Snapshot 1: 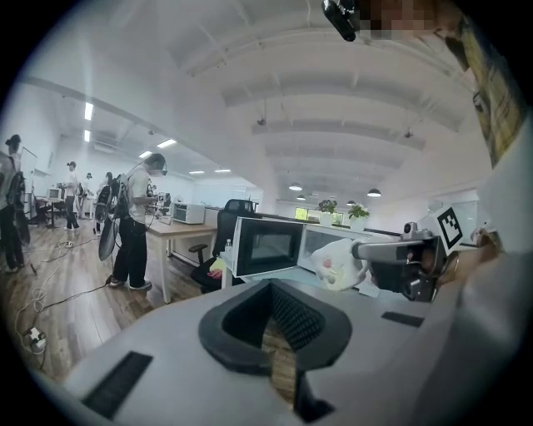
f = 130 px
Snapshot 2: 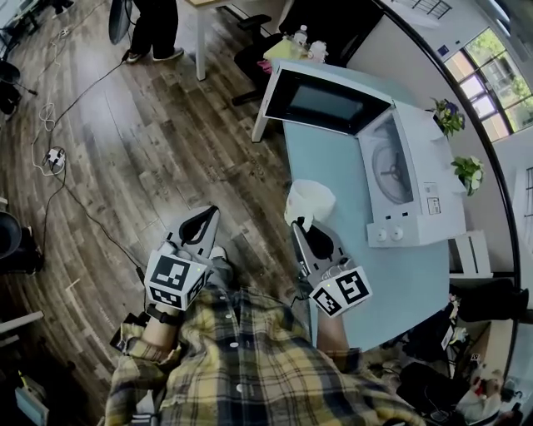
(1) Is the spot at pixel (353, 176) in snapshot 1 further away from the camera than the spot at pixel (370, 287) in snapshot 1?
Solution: yes
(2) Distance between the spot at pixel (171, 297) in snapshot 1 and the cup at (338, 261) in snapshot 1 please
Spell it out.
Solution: five feet
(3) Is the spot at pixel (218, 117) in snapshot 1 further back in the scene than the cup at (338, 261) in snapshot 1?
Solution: yes
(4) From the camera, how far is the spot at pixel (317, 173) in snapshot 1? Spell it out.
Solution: seventeen feet
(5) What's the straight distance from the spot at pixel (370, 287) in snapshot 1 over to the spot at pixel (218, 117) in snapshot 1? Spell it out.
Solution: twelve feet
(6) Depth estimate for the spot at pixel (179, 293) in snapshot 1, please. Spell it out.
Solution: four feet
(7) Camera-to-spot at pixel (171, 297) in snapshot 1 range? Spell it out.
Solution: three feet
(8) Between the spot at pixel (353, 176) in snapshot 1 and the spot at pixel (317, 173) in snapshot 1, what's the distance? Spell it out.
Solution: five feet
